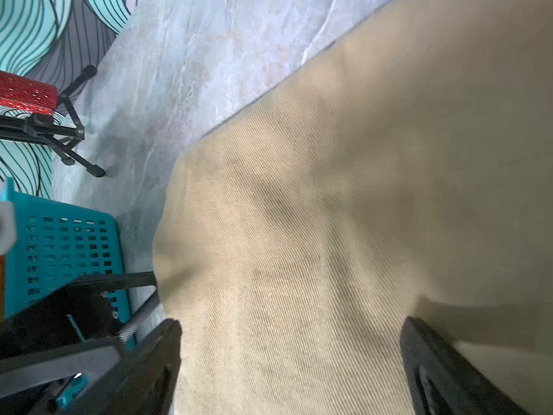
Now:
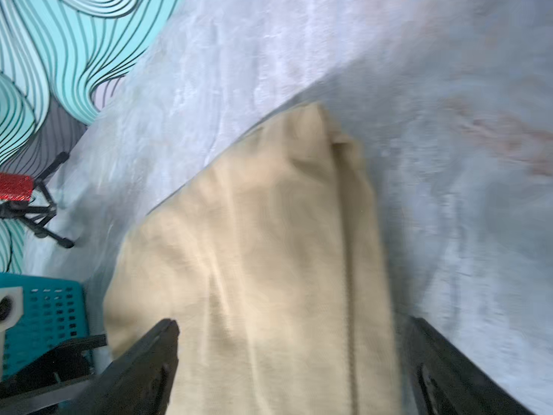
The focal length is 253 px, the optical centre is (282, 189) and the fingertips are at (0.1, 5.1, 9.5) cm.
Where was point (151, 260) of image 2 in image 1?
[226, 193]
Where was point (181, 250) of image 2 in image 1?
[275, 183]
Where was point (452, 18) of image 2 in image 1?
out of view
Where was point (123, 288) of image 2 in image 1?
[182, 227]
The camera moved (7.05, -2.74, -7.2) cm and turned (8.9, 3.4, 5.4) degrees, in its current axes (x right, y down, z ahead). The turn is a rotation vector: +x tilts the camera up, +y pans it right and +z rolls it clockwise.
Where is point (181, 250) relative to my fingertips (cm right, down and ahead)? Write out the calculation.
In image 1: (275, 183)
Lens distortion: small
Without the rotation = (275, 183) rotated by (-8.9, -3.4, -5.4) degrees = (261, 224)
Parallax in x = 261 - 181 = 80 px
Pixels from centre = 261 - 282 = -21 px
Depth = (focal length * move right - pixels from centre * move ahead) / parallax = (253 * 7.05 - (-21) * (-7.2)) / 80 = (1783.65 - 151.2) / 80 = 1632.45 / 80 = 20.4 cm
Right of the camera ~ -8.2 cm
Down from the camera ~ 4.6 cm
From the fingertips = (right, down, depth) - fingertips = (-8.2, 4.6, 20.4) - (0.1, 5.1, 9.5) = (-8.3, -0.5, 10.9) cm
Is that point where the fingertips would close? no
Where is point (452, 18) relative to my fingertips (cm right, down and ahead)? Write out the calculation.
In image 1: out of view, so can't triangulate
Depth by eye ~ 13.5 cm
Right of the camera ~ 9.1 cm
Down from the camera ~ -8.5 cm
From the fingertips = (right, down, depth) - fingertips = (9.1, -8.5, 13.5) - (0.1, 5.1, 9.5) = (9.0, -13.6, 4.0) cm
Is that point where the fingertips would close? no
